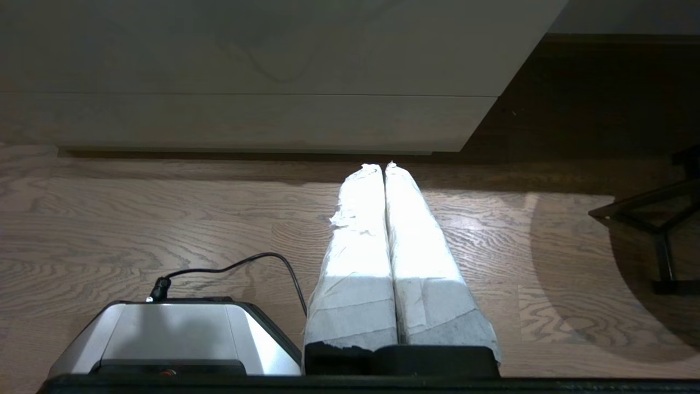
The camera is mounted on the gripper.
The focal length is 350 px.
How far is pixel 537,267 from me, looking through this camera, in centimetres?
81.6
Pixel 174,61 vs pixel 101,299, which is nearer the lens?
pixel 174,61
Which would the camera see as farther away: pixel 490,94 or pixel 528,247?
pixel 528,247
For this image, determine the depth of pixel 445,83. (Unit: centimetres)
54.5
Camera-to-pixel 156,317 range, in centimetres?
58.7
